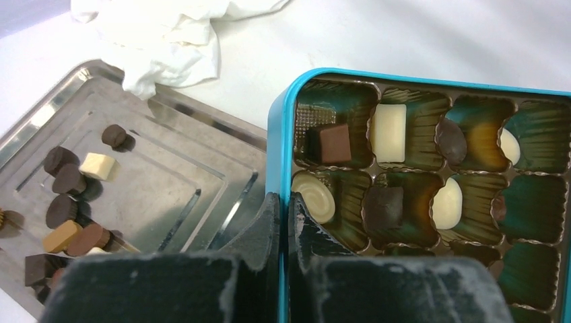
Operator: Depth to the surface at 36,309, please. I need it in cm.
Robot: 26.7 centimeters
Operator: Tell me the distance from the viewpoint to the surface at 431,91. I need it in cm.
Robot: 16.0 centimeters
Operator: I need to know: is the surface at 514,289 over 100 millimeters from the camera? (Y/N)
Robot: Y
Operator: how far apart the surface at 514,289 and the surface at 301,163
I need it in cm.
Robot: 16.8 centimeters
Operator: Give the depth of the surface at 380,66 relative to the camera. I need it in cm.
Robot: 35.3 centimeters
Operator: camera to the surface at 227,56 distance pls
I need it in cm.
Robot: 38.5 centimeters
